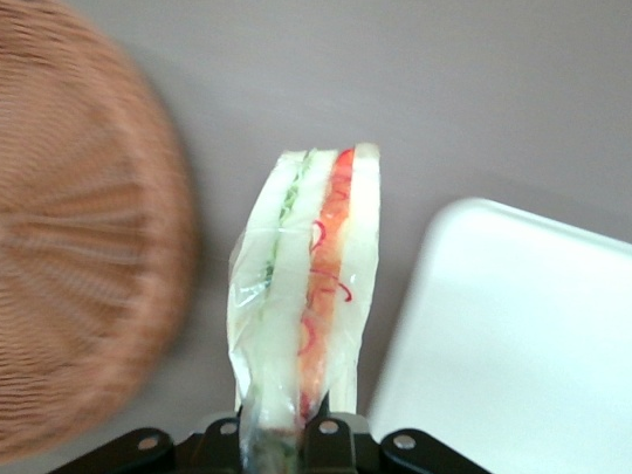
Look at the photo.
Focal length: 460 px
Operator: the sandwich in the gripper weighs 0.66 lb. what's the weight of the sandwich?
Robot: 0.66 lb
Operator: Do you think the surface at 235,351 or the surface at 136,294 is closer to the camera?
Robot: surface at 235,351
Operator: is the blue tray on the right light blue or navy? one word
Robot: white
Operator: Which has the larger distance to the camera, the basket at 55,229 or the sandwich at 306,276?
Robot: basket
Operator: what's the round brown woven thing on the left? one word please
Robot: basket
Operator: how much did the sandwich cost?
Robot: i can't tell the sandwich's price from the photo.
